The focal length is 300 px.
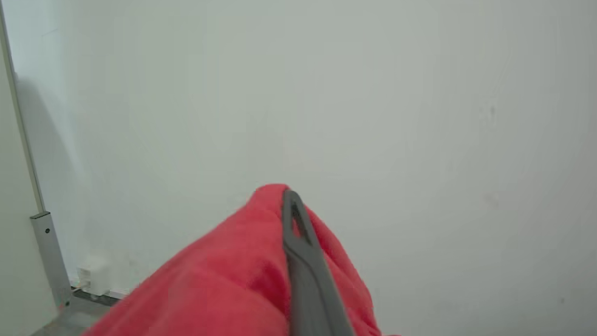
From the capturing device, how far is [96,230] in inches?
33.78

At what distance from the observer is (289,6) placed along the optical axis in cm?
55.9

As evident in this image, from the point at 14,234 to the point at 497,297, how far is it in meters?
1.071

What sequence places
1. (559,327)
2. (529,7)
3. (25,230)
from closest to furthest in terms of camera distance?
(529,7) → (559,327) → (25,230)

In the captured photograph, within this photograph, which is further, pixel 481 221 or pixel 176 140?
pixel 176 140

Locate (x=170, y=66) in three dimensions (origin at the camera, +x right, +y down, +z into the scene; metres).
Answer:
(-0.291, -0.230, 0.660)

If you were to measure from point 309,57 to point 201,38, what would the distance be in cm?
24.3

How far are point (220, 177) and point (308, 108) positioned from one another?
10.32 inches

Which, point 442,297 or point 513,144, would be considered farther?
point 442,297

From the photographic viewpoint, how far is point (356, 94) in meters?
0.558

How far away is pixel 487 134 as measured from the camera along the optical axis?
508mm

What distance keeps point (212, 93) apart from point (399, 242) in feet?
1.646

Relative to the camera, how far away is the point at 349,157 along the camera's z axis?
0.586m

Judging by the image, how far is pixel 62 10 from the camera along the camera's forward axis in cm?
71.0

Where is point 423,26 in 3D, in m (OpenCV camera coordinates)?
(0.206, -0.235, 0.503)

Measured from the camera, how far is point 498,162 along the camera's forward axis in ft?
1.680

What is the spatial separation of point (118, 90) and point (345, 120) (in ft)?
1.866

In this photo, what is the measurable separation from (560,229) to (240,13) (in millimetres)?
703

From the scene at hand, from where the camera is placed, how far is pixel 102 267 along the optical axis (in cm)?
85.7

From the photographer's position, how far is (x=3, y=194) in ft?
2.050

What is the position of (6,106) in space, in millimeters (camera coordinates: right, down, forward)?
(-678, -146, 632)

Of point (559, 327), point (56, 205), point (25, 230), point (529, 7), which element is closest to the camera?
point (529, 7)

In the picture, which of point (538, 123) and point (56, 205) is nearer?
point (538, 123)
